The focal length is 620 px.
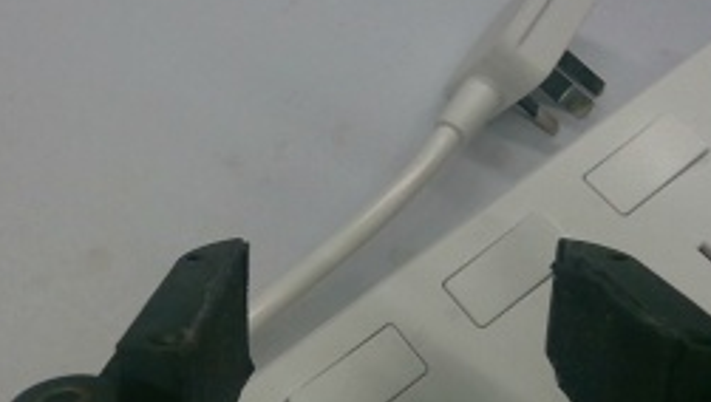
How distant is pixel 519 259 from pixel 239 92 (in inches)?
4.16

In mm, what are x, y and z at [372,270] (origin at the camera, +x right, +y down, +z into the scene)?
(5, 19, 169)

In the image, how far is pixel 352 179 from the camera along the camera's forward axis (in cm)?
18.2

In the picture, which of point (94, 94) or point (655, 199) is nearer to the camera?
point (655, 199)

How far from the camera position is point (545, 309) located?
135 mm

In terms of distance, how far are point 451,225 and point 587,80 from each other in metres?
0.06

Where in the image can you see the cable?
(383, 216)

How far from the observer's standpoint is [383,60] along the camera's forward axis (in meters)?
0.20

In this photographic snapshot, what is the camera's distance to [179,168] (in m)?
0.19

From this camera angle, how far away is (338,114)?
0.630 feet

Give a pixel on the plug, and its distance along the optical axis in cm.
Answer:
(531, 29), 15.8 cm

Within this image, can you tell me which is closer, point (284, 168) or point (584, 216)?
point (584, 216)

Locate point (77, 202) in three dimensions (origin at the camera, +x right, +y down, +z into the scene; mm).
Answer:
(-84, 1, 184)

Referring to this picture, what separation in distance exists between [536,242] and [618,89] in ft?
0.25

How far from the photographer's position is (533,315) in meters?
0.14

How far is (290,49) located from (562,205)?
0.10 meters

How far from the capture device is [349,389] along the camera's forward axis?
0.424ft

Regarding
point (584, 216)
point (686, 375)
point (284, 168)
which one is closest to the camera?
point (686, 375)

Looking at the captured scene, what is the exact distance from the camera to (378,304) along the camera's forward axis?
0.14m
